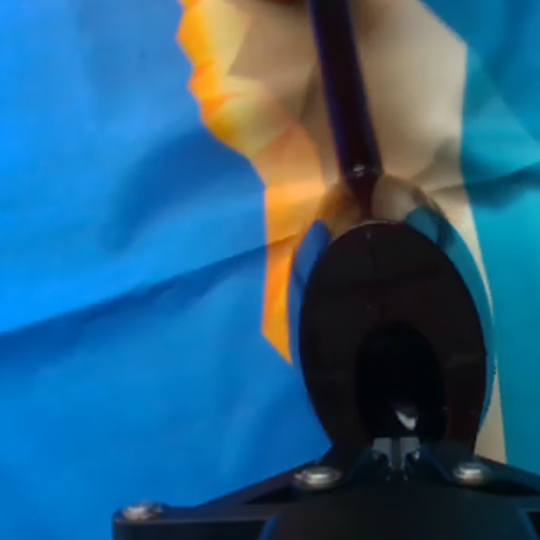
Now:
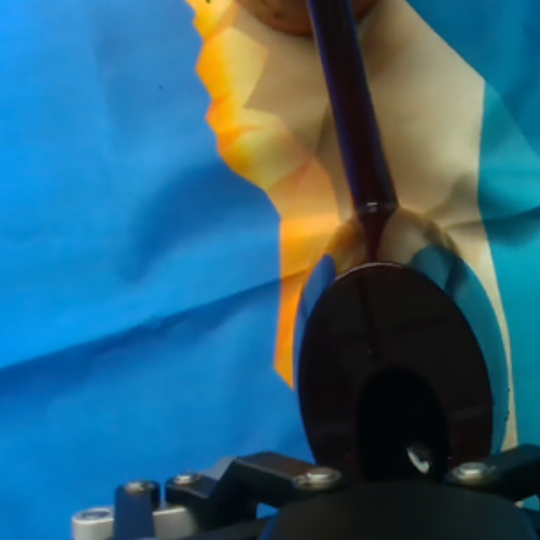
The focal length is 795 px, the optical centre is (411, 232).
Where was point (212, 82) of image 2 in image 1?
[194, 49]
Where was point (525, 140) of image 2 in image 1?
[504, 104]
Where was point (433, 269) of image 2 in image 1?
[425, 227]
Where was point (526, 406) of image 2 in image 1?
[509, 363]
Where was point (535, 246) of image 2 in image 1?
[516, 209]
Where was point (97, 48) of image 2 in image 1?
[76, 16]
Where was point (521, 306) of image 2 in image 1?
[503, 267]
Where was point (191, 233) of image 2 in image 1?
[176, 201]
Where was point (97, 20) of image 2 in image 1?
out of view
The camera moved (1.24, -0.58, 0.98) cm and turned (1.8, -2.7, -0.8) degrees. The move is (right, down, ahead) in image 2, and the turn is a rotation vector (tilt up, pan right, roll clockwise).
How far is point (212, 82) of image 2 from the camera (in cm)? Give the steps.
Same point in image 1: (194, 49)
Lens distortion: small
Without the rotation = (194, 49) rotated by (-1.8, 2.7, 0.8) degrees = (237, 74)
Shift in x = 237 - 212 = 25 px
Pixels from centre = 237 - 411 = -174 px
Depth = (focal length * move right - pixels from centre * move ahead) / shift = (795 * 1.24 - (-174) * 0.98) / 25 = (985.8 - (-170.52)) / 25 = 1156.32 / 25 = 46.3 cm
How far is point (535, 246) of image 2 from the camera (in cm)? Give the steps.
Same point in image 1: (516, 209)
Lens distortion: small
Without the rotation = (516, 209) rotated by (-1.8, 2.7, 0.8) degrees = (554, 236)
Shift in x = 554 - 535 = 19 px
Pixels from centre = 554 - 411 = 143 px
Depth = (focal length * move right - pixels from centre * move ahead) / shift = (795 * 1.24 - 143 * 0.98) / 19 = (985.8 - 140.14) / 19 = 845.66 / 19 = 44.5 cm
